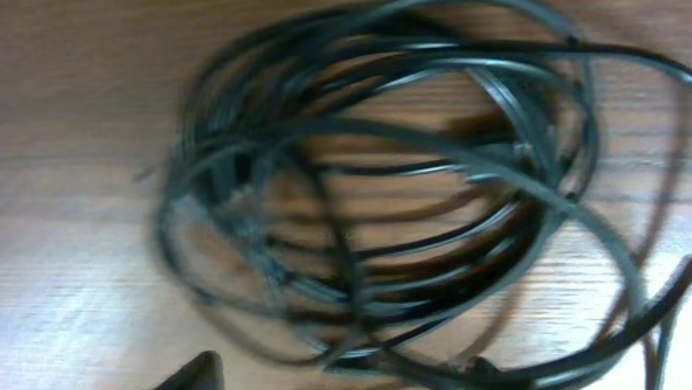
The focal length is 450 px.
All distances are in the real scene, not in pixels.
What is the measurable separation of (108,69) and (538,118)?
141 millimetres

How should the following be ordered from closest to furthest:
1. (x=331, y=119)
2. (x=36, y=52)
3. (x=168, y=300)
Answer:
(x=331, y=119) < (x=36, y=52) < (x=168, y=300)

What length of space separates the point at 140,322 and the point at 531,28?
7.14 inches

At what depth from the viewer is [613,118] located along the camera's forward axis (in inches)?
5.27

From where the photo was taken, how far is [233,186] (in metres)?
0.151

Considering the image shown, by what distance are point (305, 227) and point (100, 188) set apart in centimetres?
8.0

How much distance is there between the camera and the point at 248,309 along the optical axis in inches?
6.83

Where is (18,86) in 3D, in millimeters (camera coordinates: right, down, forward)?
(-118, -39, 161)

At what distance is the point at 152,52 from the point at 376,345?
5.16 inches

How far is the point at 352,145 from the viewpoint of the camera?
148mm

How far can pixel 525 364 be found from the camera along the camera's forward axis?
0.531 feet

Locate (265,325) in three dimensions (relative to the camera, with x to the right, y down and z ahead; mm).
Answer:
(-32, 52, 174)

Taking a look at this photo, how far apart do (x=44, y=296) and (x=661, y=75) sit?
0.791 ft

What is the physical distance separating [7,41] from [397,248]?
155 millimetres

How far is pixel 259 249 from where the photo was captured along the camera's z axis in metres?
0.159

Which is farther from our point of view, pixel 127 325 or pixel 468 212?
pixel 127 325

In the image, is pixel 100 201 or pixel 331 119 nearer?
pixel 331 119

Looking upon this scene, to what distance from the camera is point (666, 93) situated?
13.0 centimetres

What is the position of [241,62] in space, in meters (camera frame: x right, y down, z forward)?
(-0.034, -0.043, 0.145)

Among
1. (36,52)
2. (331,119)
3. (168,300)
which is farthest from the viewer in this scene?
(168,300)

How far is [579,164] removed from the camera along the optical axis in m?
0.139

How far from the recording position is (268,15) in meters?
0.141
